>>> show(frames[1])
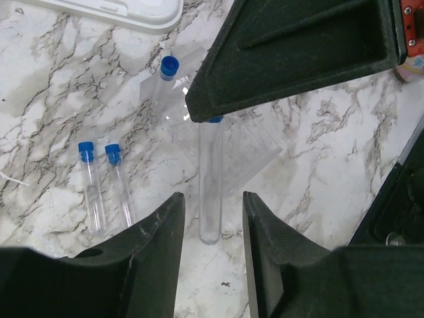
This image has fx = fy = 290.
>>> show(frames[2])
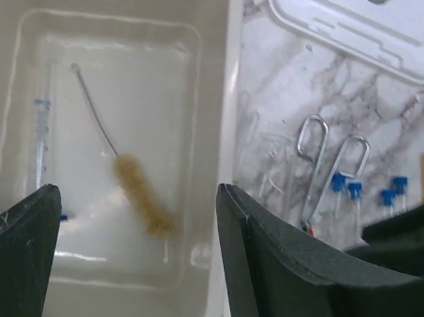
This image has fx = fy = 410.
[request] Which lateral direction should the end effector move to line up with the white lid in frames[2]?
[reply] right
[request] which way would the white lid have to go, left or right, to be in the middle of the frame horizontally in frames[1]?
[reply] right
